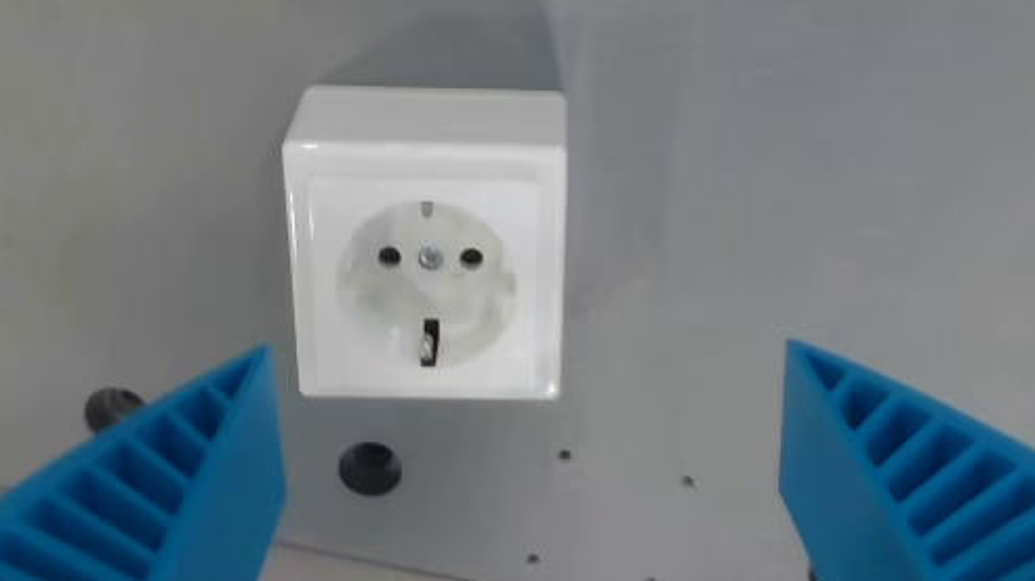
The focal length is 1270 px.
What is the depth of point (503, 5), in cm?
30.2
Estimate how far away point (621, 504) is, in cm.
36.6
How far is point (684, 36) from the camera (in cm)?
30.6
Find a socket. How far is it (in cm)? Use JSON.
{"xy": [423, 190], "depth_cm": 27.2}
